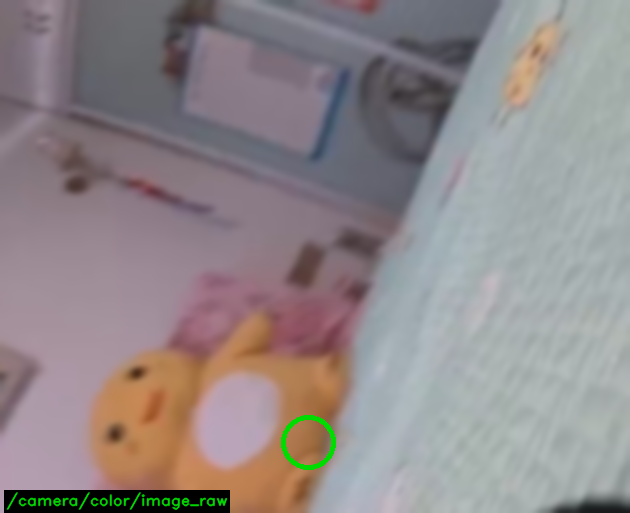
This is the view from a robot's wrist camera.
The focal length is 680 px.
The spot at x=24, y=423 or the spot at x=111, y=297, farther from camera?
the spot at x=111, y=297
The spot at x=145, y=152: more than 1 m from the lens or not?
yes
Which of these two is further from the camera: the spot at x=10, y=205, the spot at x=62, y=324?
the spot at x=10, y=205
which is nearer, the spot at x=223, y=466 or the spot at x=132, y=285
the spot at x=223, y=466
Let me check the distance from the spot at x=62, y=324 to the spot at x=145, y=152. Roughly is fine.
1.0 m
